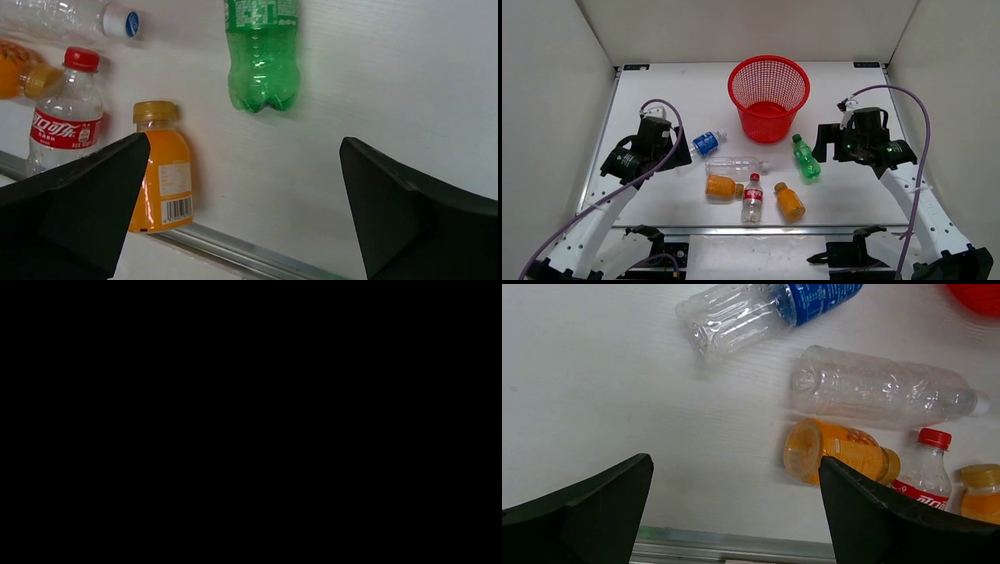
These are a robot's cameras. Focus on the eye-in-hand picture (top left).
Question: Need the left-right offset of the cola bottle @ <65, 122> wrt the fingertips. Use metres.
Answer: Should be 0.18 m left.

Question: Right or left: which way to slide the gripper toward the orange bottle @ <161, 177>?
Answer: Confirmed: left.

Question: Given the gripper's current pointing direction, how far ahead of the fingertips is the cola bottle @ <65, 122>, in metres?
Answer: The cola bottle @ <65, 122> is 0.10 m ahead.

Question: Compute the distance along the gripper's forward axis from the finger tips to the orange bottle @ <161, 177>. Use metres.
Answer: Something like 0.05 m.

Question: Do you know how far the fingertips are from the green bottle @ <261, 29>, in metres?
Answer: The fingertips are 0.12 m from the green bottle @ <261, 29>.

